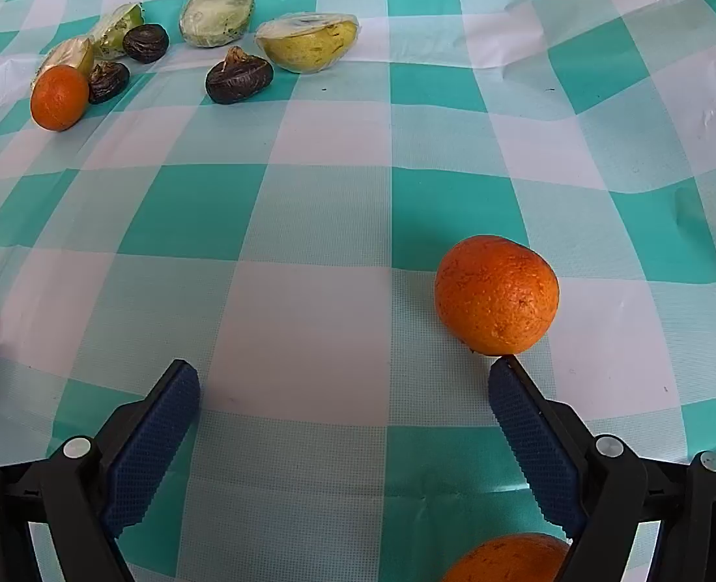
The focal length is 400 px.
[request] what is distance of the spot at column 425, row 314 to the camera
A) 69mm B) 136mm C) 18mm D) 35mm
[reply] B) 136mm
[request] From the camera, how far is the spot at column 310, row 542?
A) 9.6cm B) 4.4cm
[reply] A) 9.6cm
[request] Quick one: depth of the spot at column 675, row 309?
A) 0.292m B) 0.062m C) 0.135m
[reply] C) 0.135m
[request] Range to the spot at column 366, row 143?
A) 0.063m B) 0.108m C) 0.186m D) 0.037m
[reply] C) 0.186m
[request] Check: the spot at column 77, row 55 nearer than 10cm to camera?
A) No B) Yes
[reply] A) No
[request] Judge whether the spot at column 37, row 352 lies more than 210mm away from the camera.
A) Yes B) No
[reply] B) No
